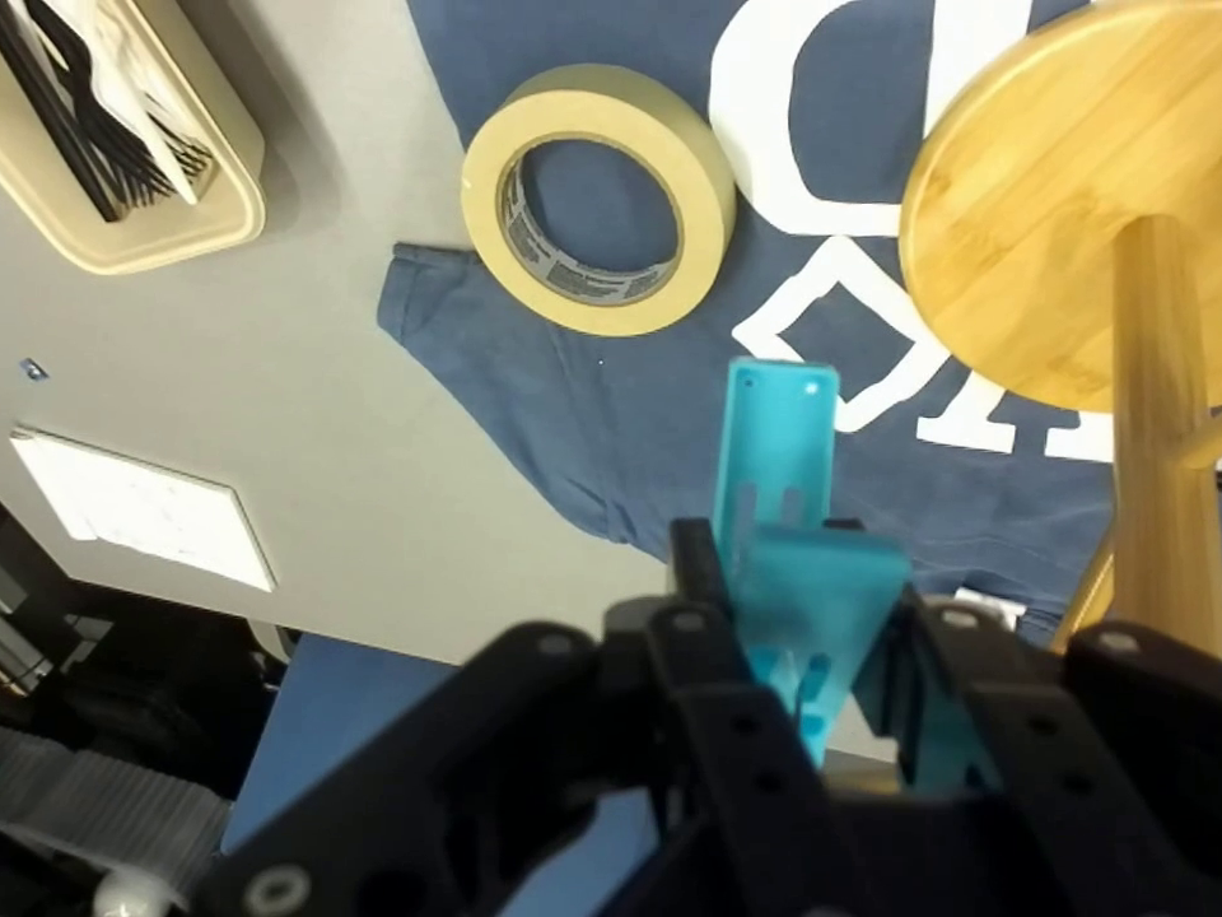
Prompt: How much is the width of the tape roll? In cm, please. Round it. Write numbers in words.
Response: Eleven centimetres.

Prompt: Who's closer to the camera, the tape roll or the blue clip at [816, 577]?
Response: The blue clip.

